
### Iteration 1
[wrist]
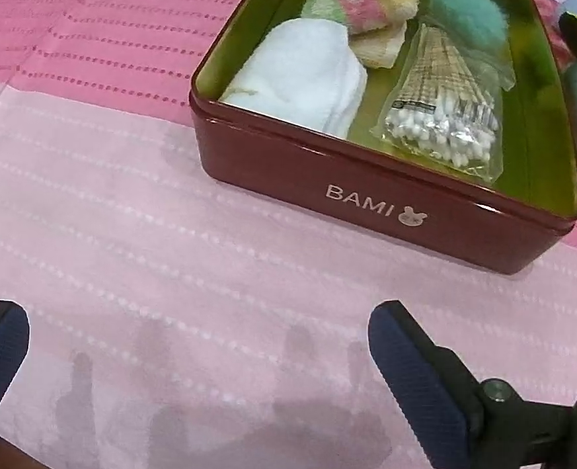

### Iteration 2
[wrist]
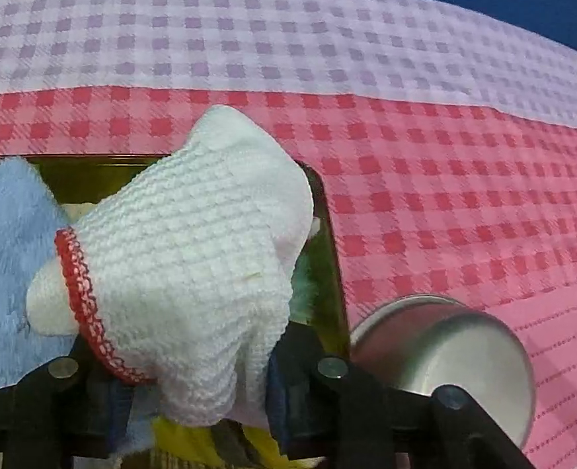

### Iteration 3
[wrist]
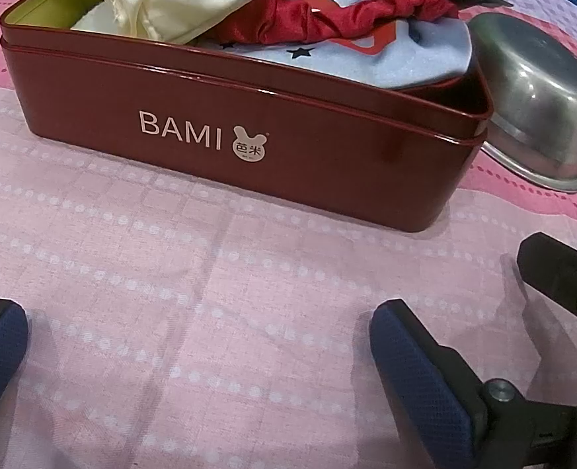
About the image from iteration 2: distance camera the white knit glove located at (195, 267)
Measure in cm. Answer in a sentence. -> It's 8.2 cm away.
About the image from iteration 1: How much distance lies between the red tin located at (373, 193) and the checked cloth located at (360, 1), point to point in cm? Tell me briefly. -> Straight line: 10.9 cm.
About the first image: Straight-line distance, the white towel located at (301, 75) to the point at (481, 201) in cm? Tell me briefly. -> roughly 9.3 cm
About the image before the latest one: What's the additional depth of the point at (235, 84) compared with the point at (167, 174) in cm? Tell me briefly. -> Roughly 15.7 cm.
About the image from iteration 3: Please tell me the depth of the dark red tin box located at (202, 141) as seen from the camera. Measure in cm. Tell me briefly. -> Roughly 12.4 cm from the viewpoint.
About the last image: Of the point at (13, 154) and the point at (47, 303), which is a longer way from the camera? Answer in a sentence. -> The point at (13, 154) is farther.
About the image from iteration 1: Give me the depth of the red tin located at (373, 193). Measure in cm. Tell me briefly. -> About 15.5 cm.
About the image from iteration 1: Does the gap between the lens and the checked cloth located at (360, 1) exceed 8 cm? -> yes
